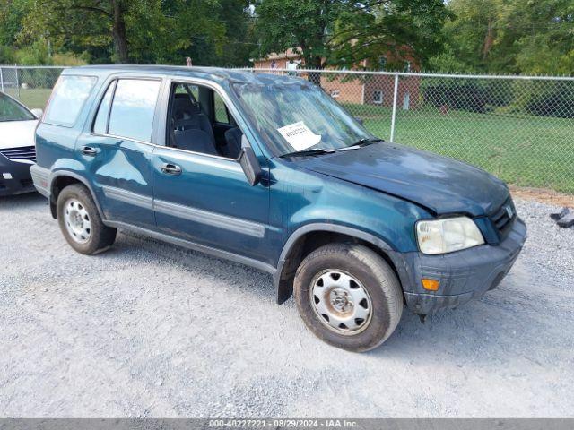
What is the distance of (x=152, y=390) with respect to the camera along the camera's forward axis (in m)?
2.96

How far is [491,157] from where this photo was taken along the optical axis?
458 inches

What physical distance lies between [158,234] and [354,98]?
89.1 feet

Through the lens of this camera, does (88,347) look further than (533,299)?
No

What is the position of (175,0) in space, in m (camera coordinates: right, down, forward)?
(-4.86, -9.35, 21.39)

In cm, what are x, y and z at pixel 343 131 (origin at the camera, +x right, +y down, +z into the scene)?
(49, -73, 427)

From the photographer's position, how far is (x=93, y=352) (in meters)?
3.33

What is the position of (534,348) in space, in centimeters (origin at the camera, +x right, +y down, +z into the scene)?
(175, 94, 346)

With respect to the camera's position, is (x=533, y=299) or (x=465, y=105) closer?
(x=533, y=299)

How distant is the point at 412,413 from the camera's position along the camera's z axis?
110 inches

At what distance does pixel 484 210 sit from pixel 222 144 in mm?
2682

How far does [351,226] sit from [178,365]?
144 cm

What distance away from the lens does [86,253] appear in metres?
5.00

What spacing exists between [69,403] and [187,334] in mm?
951

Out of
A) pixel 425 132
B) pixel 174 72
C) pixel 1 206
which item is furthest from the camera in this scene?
pixel 425 132

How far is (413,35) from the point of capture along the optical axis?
25688mm

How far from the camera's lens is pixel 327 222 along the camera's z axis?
10.6ft

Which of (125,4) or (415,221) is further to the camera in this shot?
(125,4)

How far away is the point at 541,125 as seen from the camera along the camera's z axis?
2022 cm

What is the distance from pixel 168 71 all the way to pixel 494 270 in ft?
9.98

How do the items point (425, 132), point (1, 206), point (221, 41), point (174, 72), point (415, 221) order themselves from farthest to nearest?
1. point (221, 41)
2. point (425, 132)
3. point (1, 206)
4. point (174, 72)
5. point (415, 221)

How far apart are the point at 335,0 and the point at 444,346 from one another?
23557mm

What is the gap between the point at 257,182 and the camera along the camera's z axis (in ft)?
11.5
